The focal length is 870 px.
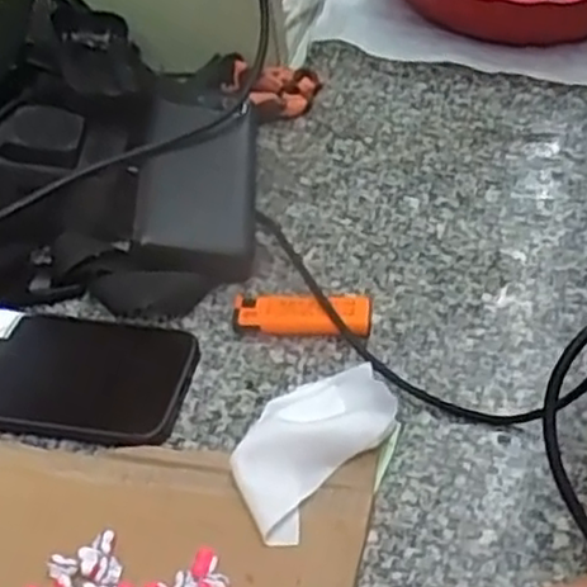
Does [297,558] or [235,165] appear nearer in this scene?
[297,558]

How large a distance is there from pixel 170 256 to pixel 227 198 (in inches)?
2.20

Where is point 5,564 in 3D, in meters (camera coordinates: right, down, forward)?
(-0.134, 0.128, 0.419)

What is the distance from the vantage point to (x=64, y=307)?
22.00 inches

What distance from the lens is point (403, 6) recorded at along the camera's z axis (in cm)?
76.8

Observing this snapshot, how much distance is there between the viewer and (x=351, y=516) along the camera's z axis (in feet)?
1.403

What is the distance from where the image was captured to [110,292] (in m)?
0.538

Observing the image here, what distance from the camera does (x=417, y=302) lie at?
0.534 m

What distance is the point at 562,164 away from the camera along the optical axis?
0.621 m

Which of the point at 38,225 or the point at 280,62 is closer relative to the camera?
the point at 38,225

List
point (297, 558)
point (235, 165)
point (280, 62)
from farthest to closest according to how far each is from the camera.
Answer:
1. point (280, 62)
2. point (235, 165)
3. point (297, 558)

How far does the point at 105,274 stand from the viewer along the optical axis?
54.3cm

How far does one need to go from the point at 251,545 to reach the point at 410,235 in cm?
25.0

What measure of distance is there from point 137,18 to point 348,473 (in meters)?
0.431

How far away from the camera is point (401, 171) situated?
630mm

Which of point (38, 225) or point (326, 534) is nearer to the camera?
point (326, 534)

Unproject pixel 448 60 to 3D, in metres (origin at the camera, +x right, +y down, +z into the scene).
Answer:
(0.125, -0.186, 0.708)

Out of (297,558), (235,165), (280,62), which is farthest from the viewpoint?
(280,62)

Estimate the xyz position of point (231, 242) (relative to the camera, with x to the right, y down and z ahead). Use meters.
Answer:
(-0.036, -0.030, 0.544)

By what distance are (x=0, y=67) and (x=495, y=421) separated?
454mm

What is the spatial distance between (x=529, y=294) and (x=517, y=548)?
0.587ft

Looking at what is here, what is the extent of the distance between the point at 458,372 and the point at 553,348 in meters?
0.060

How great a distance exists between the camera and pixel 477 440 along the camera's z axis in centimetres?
45.6
